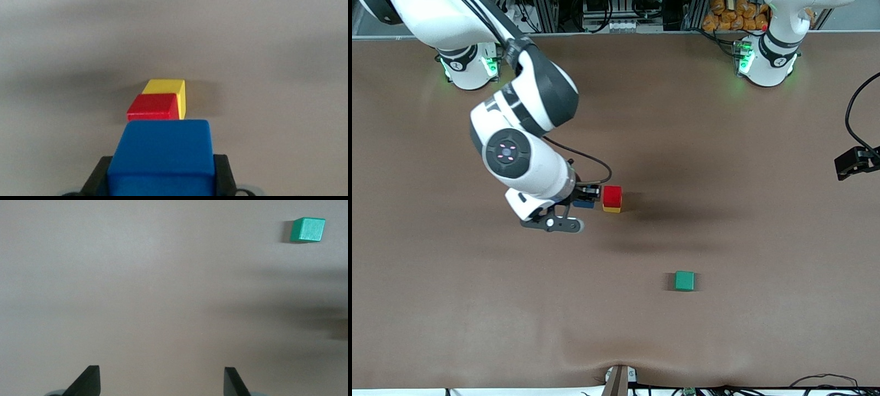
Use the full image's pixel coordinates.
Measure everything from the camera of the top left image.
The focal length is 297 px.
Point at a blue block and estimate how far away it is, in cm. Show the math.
Position in the image: (160, 181)
Edges: (108, 181), (215, 181)
Apparent size = 215 − 108 = 107 px
Physical size ≈ 4.8 cm
Distance from the camera = focal length × physical size ÷ apparent size = 297 × 4.8 ÷ 107 = 13.3 cm
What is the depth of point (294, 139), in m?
0.413
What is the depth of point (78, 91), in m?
0.432
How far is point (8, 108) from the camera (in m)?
0.458
